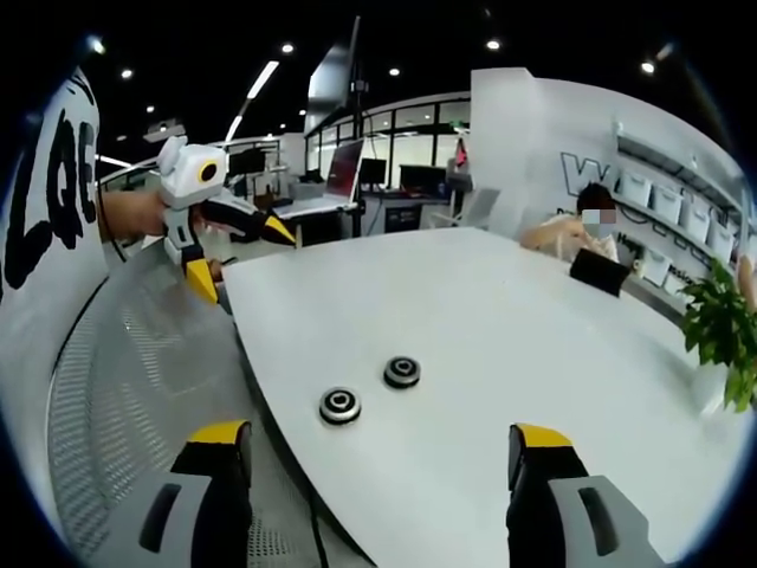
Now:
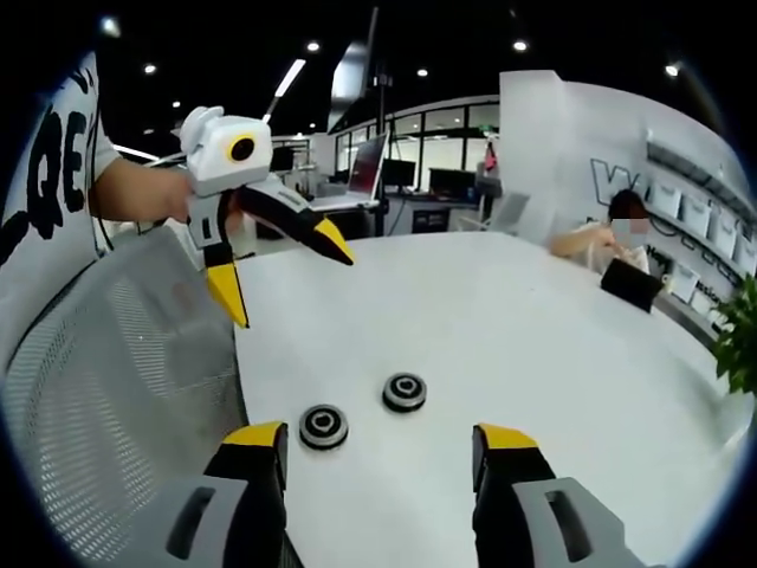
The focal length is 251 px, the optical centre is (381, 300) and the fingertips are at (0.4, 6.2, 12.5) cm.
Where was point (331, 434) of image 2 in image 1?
[348, 410]
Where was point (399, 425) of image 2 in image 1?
[401, 400]
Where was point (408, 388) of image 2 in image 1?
[405, 368]
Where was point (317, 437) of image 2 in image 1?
[336, 413]
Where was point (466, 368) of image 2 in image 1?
[452, 351]
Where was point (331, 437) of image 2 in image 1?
[348, 413]
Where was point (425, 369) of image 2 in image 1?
[416, 353]
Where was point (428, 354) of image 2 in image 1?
[418, 340]
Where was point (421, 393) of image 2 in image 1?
[416, 372]
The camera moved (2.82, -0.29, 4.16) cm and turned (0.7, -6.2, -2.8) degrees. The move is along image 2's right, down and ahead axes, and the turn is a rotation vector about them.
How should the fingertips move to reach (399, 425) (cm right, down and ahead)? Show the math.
In image 1: (401, 400)
Lens distortion: small
Corrected for the turn = (401, 400) rotated by (-0.7, 6.2, 2.8) degrees = (424, 407)
Shift in x = 424 - 399 = 25 px
Pixels from centre = 424 - 381 = 43 px
Depth = (focal length · move right - pixels from centre · move ahead) / shift = (251 · 2.82 - 43 · 4.16) / 25 = (707.82 - 178.88) / 25 = 528.94 / 25 = 21.2 cm
Right of the camera ≈ 1.7 cm
Down from the camera ≈ 11.6 cm
Offset = (right, down, depth) - fingertips = (1.7, 11.6, 21.2) - (0.4, 6.2, 12.5) = (1.3, 5.4, 8.7) cm
Is that point where the fingertips would close? no
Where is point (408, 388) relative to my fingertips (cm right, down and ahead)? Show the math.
In image 1: (405, 368)
Lens distortion: small
Corrected for the turn = (405, 368) rotated by (-0.7, 6.2, 2.8) degrees = (429, 374)
Shift in x = 429 - 408 = 21 px
Pixels from centre = 429 - 381 = 48 px
Depth = (focal length · move right - pixels from centre · move ahead) / shift = (251 · 2.82 - 48 · 4.16) / 21 = (707.82 - 199.68) / 21 = 508.14 / 21 = 24.2 cm
Right of the camera ≈ 2.8 cm
Down from the camera ≈ 8.9 cm
Offset = (right, down, depth) - fingertips = (2.8, 8.9, 24.2) - (0.4, 6.2, 12.5) = (2.4, 2.7, 11.7) cm
Is that point where the fingertips would close? no
